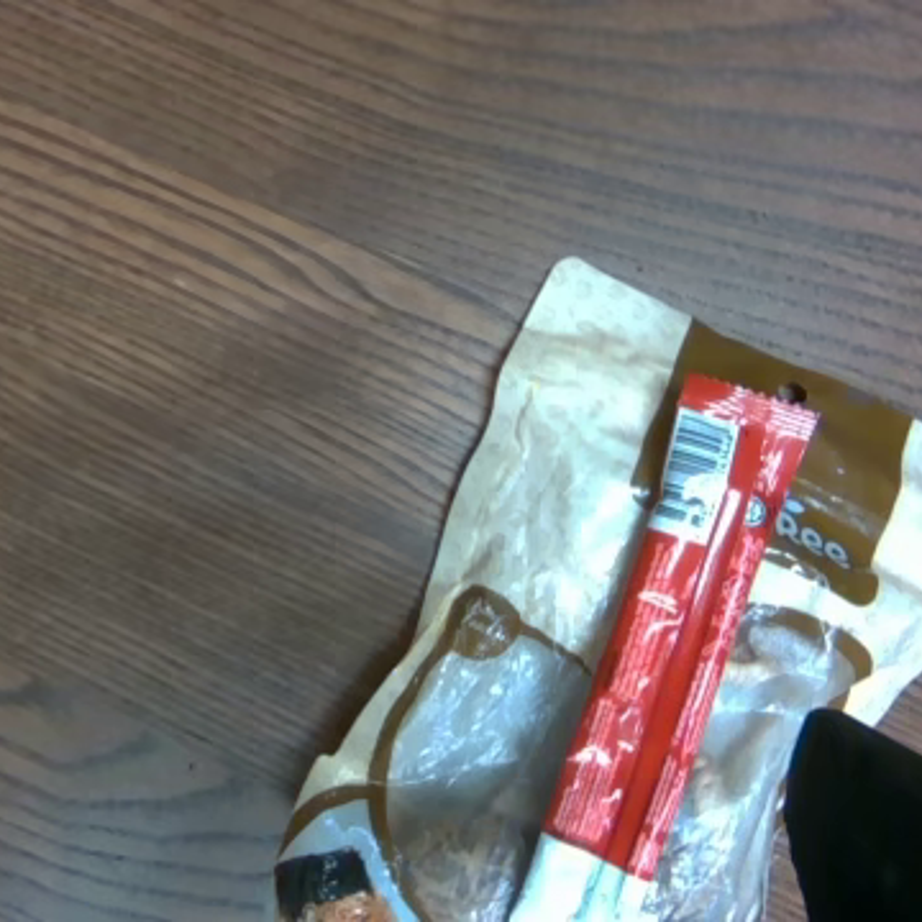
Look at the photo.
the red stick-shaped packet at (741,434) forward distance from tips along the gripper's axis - 123 millimeters
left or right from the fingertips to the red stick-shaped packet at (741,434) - right
